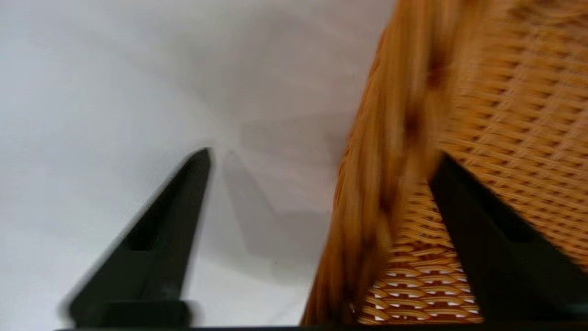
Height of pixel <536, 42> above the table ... 16 mm
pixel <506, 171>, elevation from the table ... 20 mm
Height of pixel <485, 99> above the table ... 16 mm
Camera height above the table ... 136 mm
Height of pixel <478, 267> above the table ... 79 mm
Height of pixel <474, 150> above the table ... 17 mm
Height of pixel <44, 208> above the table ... 0 mm
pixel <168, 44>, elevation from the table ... 0 mm
